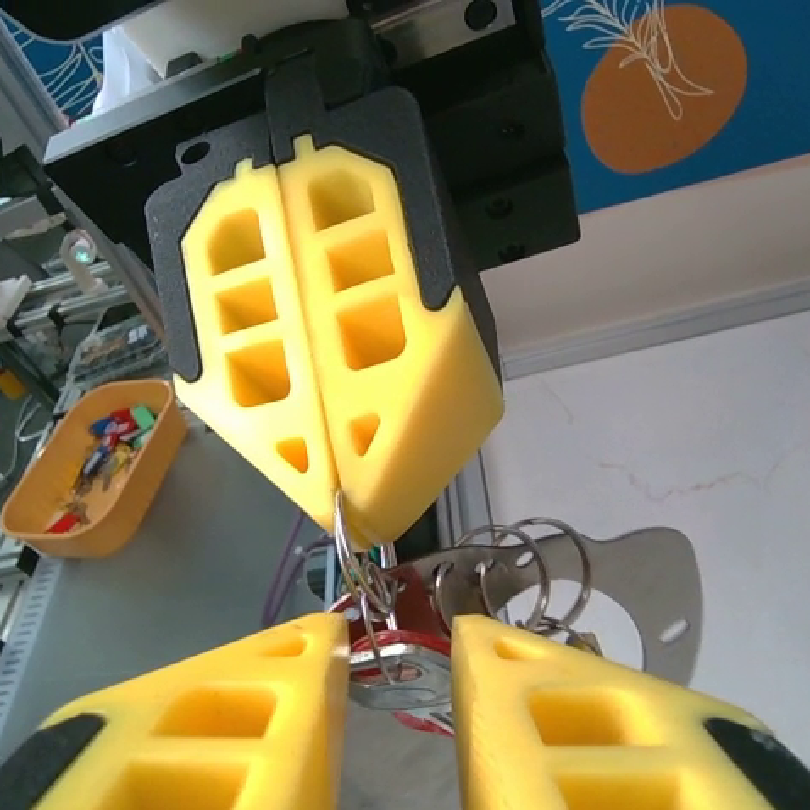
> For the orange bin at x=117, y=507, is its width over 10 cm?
yes
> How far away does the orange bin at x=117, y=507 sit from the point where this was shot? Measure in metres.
0.747 m
